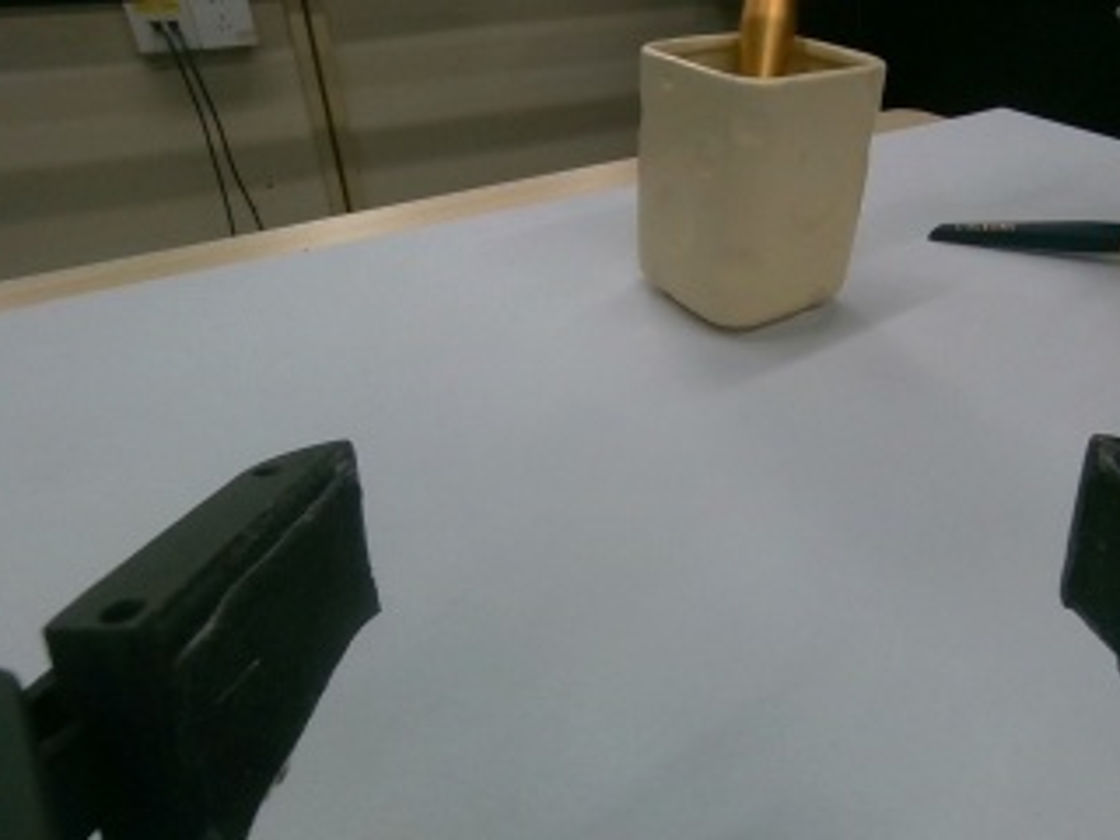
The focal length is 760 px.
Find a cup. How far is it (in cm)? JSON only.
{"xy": [757, 145], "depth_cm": 28.5}
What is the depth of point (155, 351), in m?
0.321
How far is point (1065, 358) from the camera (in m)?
0.331
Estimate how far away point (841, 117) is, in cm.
29.8
